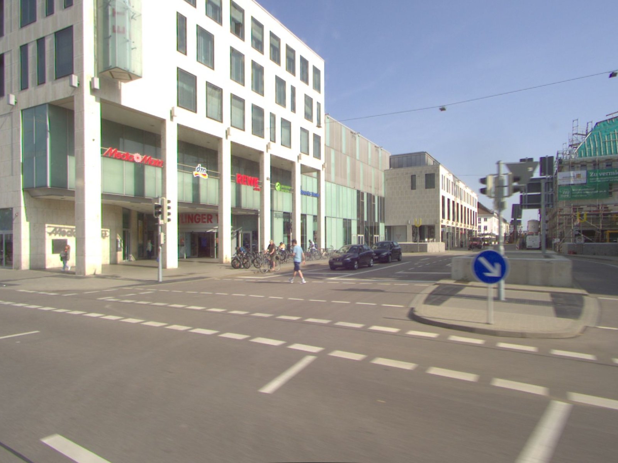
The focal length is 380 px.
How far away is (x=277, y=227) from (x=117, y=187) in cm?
1807

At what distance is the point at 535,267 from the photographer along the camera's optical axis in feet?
41.3

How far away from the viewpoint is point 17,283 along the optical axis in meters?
16.3

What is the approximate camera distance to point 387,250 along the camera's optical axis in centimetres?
2730

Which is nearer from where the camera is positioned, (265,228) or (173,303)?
(173,303)

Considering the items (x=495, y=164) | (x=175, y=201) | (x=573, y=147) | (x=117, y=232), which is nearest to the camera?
(x=495, y=164)

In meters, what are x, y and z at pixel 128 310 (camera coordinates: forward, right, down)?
(9.19, -4.36, 1.84)

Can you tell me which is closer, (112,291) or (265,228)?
(112,291)

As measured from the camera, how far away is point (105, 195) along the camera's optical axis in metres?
24.6

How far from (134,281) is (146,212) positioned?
19492mm

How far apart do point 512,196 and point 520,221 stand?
16.3m

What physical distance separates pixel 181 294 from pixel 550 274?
1205 cm

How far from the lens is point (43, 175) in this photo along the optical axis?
21743 mm

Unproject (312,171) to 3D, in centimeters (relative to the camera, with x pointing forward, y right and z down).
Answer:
(4230, 38, -641)

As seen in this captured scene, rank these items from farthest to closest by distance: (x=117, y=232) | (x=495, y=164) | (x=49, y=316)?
(x=117, y=232)
(x=495, y=164)
(x=49, y=316)

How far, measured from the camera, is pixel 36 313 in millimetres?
8942

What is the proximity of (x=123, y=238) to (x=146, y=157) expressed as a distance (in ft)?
30.6

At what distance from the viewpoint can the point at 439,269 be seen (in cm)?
2116

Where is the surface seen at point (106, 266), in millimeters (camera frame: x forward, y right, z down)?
(25316, -13509, 2271)

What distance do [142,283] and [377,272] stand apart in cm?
1151

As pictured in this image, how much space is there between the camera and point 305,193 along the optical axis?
129 ft

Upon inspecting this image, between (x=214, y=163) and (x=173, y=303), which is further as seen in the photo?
(x=214, y=163)

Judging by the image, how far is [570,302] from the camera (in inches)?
395
